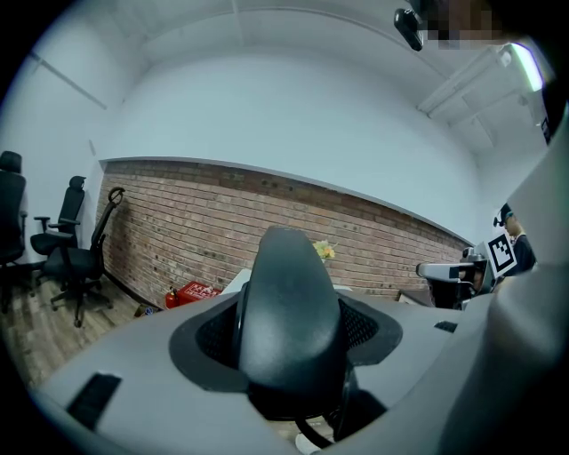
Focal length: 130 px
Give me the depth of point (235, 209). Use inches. The depth of point (235, 209) is 35 in.
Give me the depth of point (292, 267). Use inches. The depth of point (292, 267) is 4 in.
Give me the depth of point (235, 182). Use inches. The depth of point (235, 182) is 35 in.
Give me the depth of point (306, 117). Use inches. The depth of point (306, 117) is 30 in.
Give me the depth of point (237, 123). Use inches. The depth of point (237, 123) is 30 in.
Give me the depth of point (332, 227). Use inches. The depth of point (332, 227) is 36 in.
